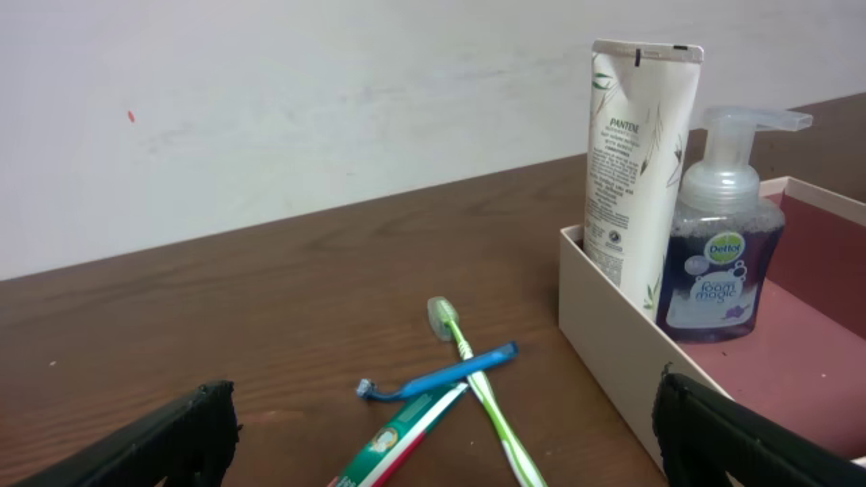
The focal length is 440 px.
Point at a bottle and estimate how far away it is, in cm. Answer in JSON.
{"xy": [728, 222], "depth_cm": 27.3}
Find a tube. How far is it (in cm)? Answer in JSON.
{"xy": [644, 73], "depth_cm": 22.4}
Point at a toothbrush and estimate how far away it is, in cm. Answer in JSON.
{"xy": [455, 372], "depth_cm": 31.3}
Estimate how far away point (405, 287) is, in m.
0.44
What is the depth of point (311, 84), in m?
0.54
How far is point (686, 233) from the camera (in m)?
0.28
